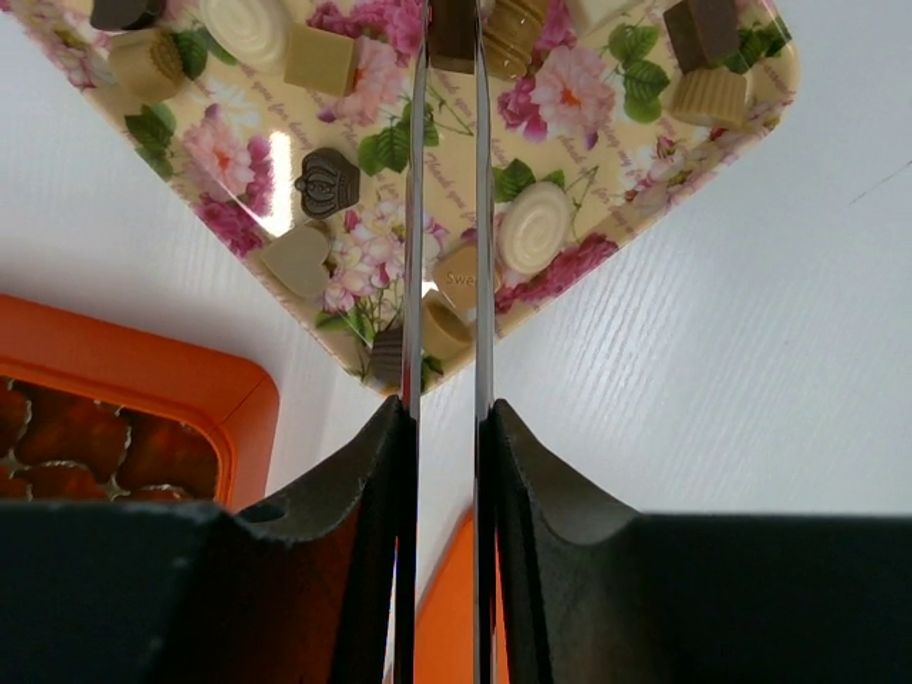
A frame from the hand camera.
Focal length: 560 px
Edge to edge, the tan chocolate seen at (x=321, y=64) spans 0.024 meters.
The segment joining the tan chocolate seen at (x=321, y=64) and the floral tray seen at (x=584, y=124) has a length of 0.101 meters.
